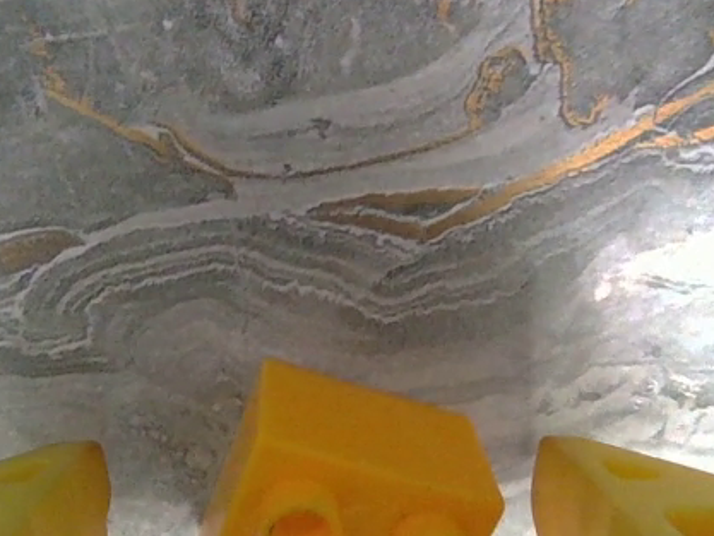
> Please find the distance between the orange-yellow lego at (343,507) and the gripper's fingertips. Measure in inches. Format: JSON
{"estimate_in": 0.6}
